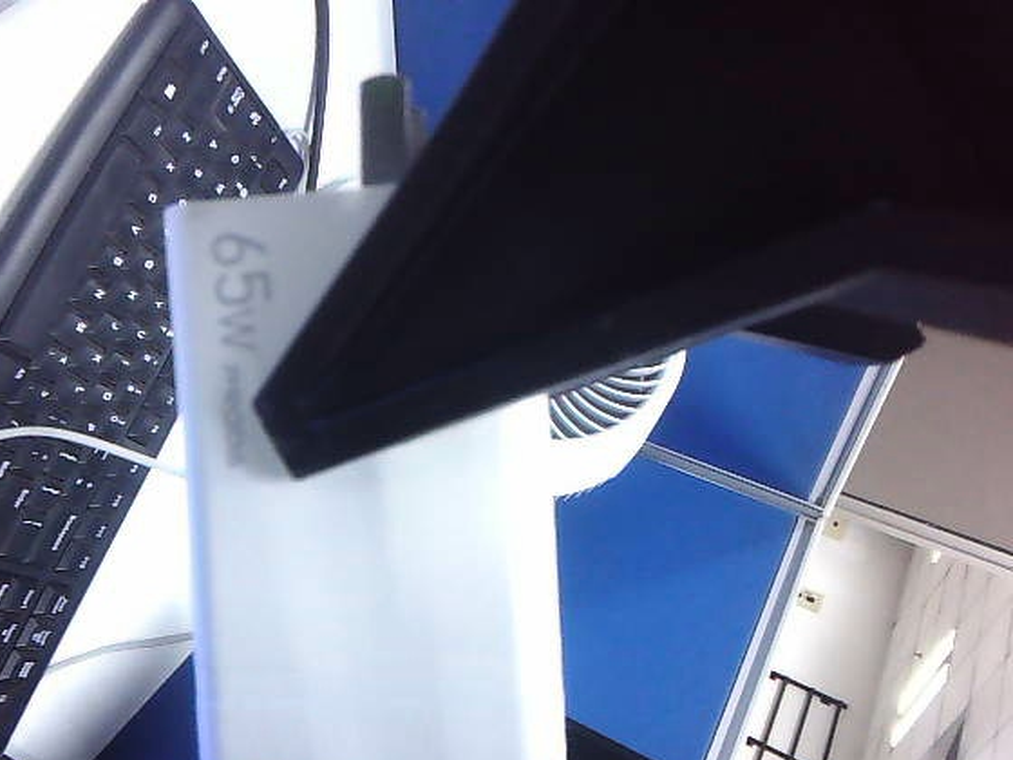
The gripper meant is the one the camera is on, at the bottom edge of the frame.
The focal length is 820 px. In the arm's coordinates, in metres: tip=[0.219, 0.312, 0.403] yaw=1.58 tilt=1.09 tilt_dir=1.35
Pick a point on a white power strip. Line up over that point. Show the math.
White power strip: at (375, 596)
Going straight down, the gripper lands at: (367, 752)
Gap right in the picture ≈ 0.010 m
Gap up in the picture ≈ 0.015 m
Picture right, in the arm's axes = (cos(yaw), sin(yaw)) = (cos(1.58), sin(1.58)) = (-0.009, 1.000)
Picture up, in the arm's axes = (-sin(yaw), cos(yaw)) = (-1.000, -0.009)
Move = gap right · picture right + gap up · picture up = 0.010 · (-0.009, 1.000) + 0.015 · (-1.000, -0.009) = (-0.015, 0.010) m
New position = tip + move = (0.219, 0.312) + (-0.015, 0.010) = (0.204, 0.322) m
Distance to move = √((-0.015)² + 0.010²) = 0.018 m
Lined up before moving (within 0.02 m)? 0.018 < 0.02, so yes
